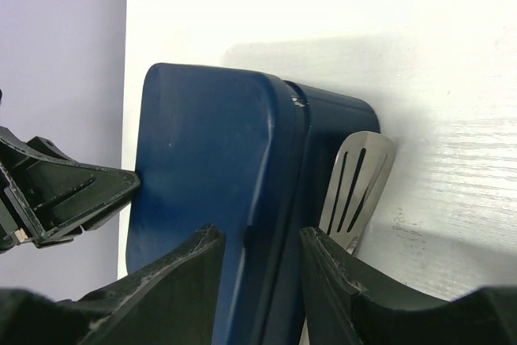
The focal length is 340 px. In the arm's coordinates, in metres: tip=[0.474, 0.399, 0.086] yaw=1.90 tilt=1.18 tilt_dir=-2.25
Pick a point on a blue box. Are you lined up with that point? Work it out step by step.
Blue box: pixel (245, 130)
Spot straight below the gripper: (259, 230)
Gap right in the image ≈ -0.003 m
Gap up in the image ≈ 0.043 m
Image right, in the arm's axes = (cos(yaw), sin(yaw)) = (cos(1.90), sin(1.90)) = (-0.323, 0.946)
Image up, in the arm's axes = (-sin(yaw), cos(yaw)) = (-0.946, -0.323)
Move = gap right × image right + gap up × image up = -0.003 × (-0.323, 0.946) + 0.043 × (-0.946, -0.323) = (-0.040, -0.017) m
Goal = tip + move = (0.474, 0.399) + (-0.040, -0.017) = (0.434, 0.382) m
Length of the move = √((-0.040)² + (-0.017)²) = 0.043 m
Lined up (within 0.02 m)? 0.043 ≥ 0.02, so no
